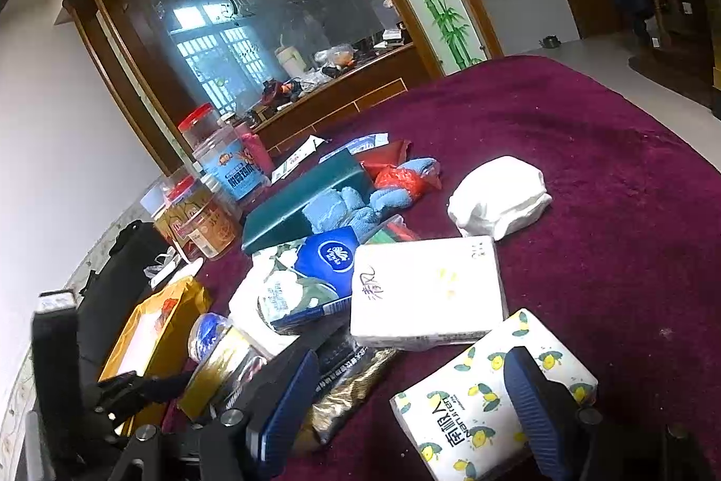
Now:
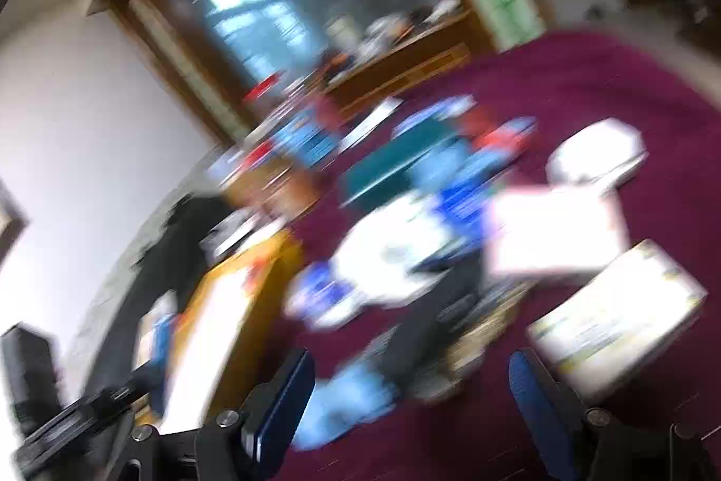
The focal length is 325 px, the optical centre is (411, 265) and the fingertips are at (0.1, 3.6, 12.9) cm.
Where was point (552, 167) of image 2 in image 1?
[450, 208]
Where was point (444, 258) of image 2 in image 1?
[312, 315]
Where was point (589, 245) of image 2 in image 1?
[462, 309]
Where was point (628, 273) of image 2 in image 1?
[499, 351]
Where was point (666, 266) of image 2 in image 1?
[541, 348]
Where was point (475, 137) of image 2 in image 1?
[377, 176]
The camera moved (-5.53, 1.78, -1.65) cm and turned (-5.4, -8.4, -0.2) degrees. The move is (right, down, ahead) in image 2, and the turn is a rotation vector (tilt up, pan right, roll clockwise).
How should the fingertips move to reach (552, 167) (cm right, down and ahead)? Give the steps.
Same point in image 1: (450, 208)
Lens distortion: too large to triangulate
Estimated depth ~ 24.7 cm
Right of the camera ~ 11.9 cm
Down from the camera ~ -8.3 cm
From the fingertips = (right, down, depth) - fingertips = (11.9, -8.3, 24.7) - (0.1, 3.6, 12.9) = (11.8, -11.9, 11.8) cm
Is that point where the fingertips would close? no
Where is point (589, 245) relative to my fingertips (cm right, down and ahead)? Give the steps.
Same point in image 1: (462, 309)
Lens distortion: too large to triangulate
Estimated depth ~ 16.6 cm
Right of the camera ~ 10.3 cm
Down from the camera ~ -1.2 cm
From the fingertips = (right, down, depth) - fingertips = (10.3, -1.2, 16.6) - (0.1, 3.6, 12.9) = (10.2, -4.8, 3.7) cm
Is that point where the fingertips would close? no
